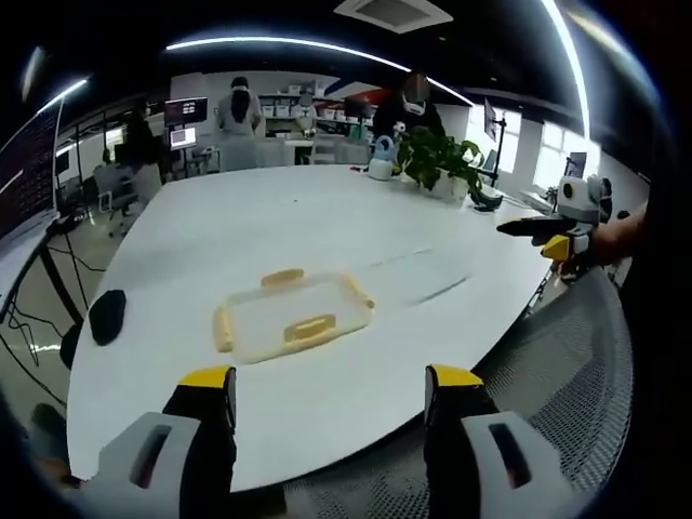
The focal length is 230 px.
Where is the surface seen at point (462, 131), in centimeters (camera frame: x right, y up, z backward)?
(333.3, 355.8, -487.4)

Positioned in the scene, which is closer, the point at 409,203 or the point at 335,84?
the point at 409,203

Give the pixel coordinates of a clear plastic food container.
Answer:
(292, 321)

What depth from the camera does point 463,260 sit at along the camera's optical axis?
17.65 inches

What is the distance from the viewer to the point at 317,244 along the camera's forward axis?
441mm

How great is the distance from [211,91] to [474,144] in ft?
17.598

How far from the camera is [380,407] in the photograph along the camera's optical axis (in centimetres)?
18.8

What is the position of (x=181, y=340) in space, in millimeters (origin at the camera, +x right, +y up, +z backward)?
(-194, -96, -219)

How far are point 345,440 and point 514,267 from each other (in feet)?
1.763

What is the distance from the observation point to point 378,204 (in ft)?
2.249

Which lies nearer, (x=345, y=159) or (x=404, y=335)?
(x=404, y=335)

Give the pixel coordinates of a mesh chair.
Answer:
(563,369)

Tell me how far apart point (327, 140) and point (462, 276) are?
2.873 metres

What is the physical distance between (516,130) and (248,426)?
6325mm

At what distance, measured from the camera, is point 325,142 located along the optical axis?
2.738 metres

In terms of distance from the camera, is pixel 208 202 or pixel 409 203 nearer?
pixel 208 202

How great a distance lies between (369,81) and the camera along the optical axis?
4397mm

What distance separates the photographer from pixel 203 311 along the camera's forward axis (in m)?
0.263

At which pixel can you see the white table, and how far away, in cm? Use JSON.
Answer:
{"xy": [323, 226], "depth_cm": 51.5}

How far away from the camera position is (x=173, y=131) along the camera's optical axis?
82.62 inches
